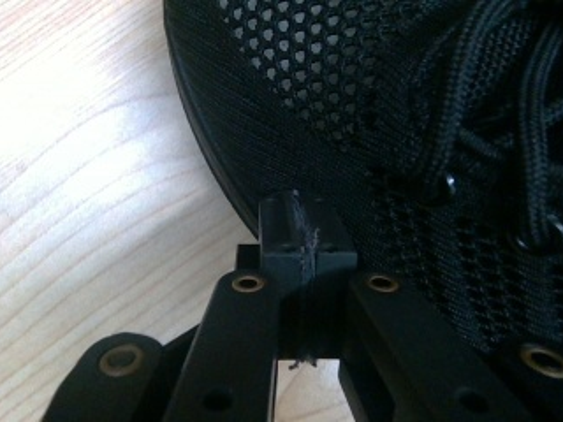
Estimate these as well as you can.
Query: Tell me the distance between the camera and point 368,109. Use a full sentence.
Result: Point 368,109 lies at roughly 0.124 m from the camera.
Query: Please tell me the depth of point 73,380 as seen from the camera. Use a full sentence.
Result: In this image, the depth of point 73,380 is roughly 0.053 m.
Query: distance camera point 183,252
Use a full sentence.
Result: Point 183,252 appears at a camera distance of 0.140 m.
Query: Say the depth of point 437,257. Use a full sentence.
Result: Point 437,257 has a depth from the camera of 0.123 m.
